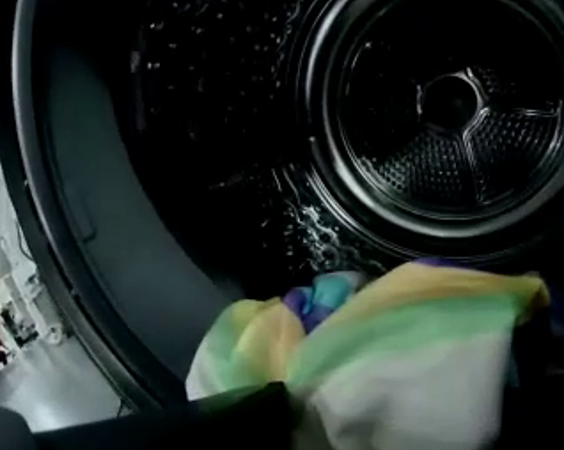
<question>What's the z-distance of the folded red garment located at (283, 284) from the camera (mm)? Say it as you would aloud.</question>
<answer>Not visible.</answer>
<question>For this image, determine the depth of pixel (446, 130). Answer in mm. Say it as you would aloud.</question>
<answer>Three hundred ninety-five millimetres.</answer>
